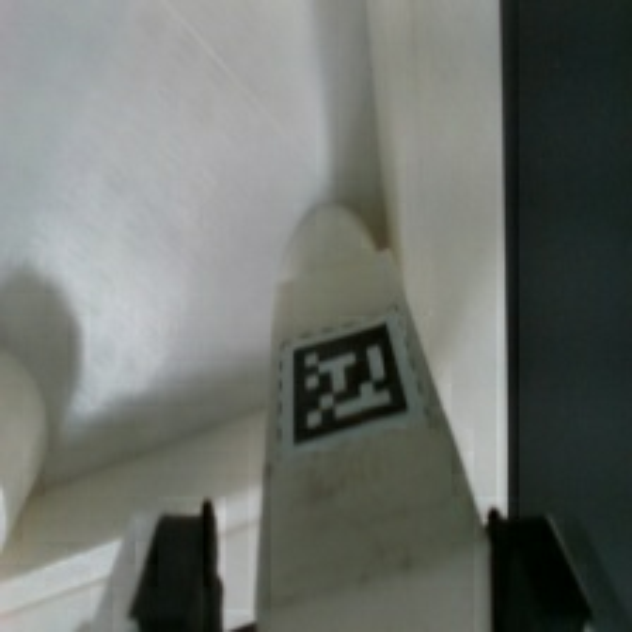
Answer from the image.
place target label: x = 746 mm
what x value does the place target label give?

746 mm

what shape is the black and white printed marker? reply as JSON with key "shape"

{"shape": "square"}

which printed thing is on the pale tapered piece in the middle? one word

marker

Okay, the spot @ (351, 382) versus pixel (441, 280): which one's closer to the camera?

the spot @ (351, 382)

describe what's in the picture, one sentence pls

A close-up view of a pale tapered piece with a square black and white marker on it, over a light shiny surface, with a dark area along the right side and black parts at the bottom edge.

